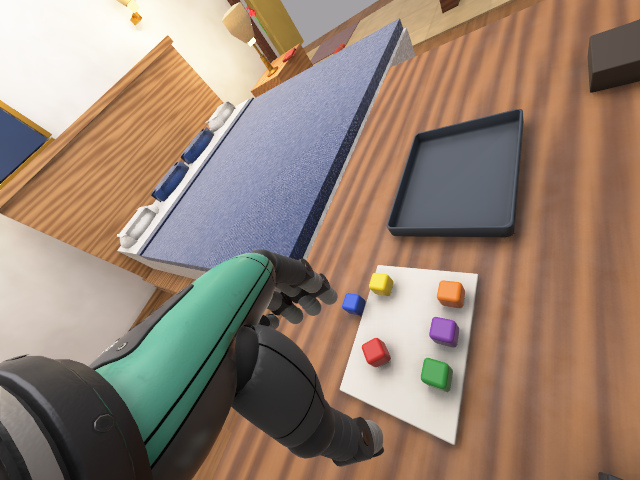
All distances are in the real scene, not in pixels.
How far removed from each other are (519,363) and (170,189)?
7.819ft

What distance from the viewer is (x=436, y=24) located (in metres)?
2.49

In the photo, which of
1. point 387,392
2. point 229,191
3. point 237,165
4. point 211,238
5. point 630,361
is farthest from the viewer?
point 237,165

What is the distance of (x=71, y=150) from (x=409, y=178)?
2514 millimetres

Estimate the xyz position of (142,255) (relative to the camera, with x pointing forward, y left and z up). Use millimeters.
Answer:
(1771, 1189, -104)

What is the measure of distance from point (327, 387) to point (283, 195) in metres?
0.88

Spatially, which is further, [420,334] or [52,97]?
[52,97]

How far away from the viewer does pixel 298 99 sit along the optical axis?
5.662ft

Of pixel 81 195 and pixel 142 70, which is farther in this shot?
pixel 142 70

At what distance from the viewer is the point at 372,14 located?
12.228 ft

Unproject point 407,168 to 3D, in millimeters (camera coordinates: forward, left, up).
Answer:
(517, -171, 140)

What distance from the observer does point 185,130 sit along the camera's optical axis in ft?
8.36

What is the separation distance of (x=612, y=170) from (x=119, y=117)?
2.86 m

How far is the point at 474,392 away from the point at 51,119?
10.090 ft

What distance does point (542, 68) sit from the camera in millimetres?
494

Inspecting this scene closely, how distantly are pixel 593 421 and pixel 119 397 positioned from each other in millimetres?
366

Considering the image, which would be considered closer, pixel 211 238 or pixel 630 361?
pixel 630 361

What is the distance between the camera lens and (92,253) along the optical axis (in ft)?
6.71

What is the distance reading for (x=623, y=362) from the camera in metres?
0.25

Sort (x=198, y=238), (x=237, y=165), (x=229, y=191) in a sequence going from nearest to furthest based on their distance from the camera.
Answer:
(x=198, y=238) < (x=229, y=191) < (x=237, y=165)

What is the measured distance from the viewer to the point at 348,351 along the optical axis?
404 mm

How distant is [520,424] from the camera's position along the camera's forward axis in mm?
263

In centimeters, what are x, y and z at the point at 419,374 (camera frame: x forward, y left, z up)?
(32.8, -12.3, -16.7)
